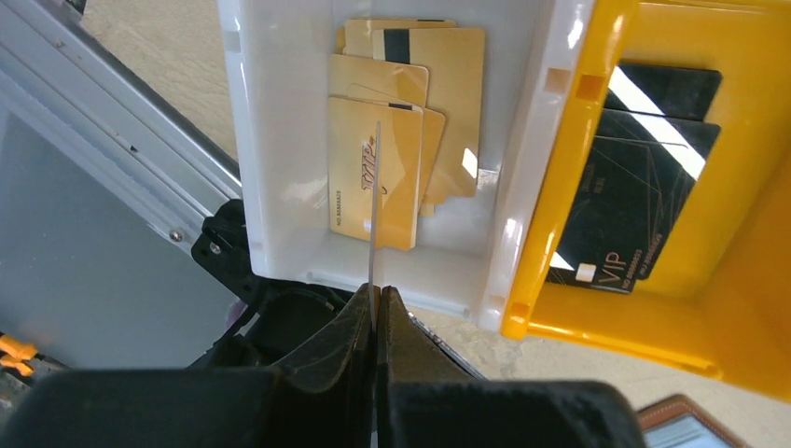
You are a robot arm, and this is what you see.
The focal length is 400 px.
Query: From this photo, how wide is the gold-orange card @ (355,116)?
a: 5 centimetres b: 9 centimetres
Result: a: 5 centimetres
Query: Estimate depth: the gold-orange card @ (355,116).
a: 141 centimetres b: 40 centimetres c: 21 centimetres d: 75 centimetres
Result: c: 21 centimetres
